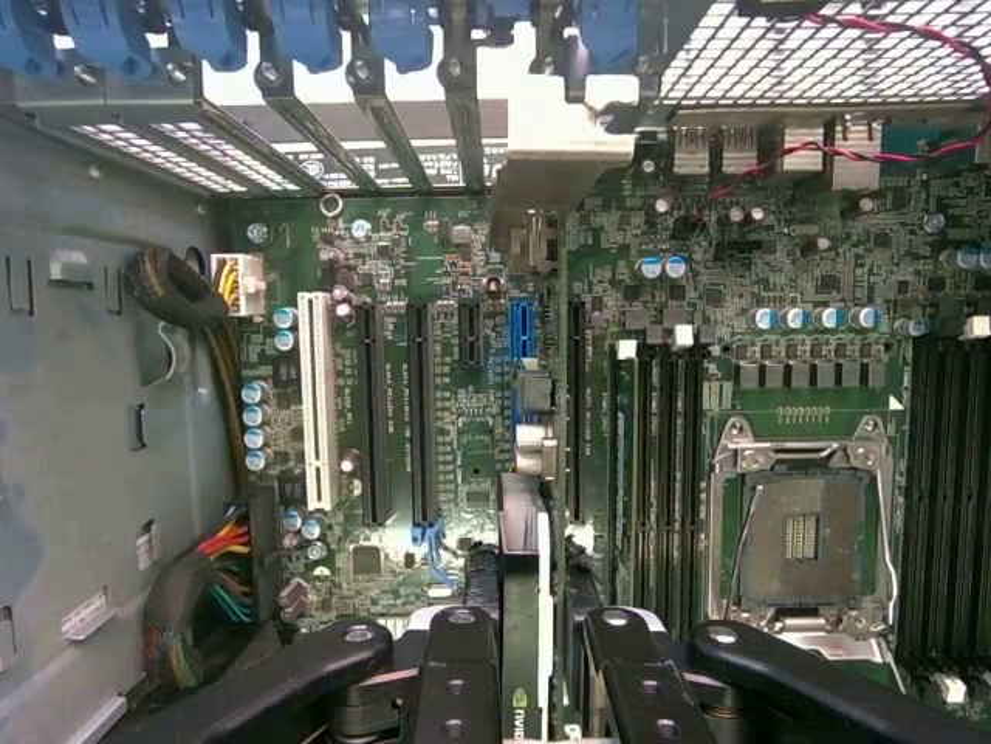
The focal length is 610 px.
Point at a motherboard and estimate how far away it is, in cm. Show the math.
Location: (740, 337)
Opposite edges: (247, 416), (930, 419)
Span in pixels = √((930 - 247)² + (419 - 416)²) = 683 px
Physical span ≈ 27.7 cm
Distance = focal length · physical span / span in pixels = 610 · 27.7 / 683 = 24.7 cm
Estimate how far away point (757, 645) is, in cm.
9.5
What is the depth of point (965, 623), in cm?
25.6
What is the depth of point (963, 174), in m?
0.240
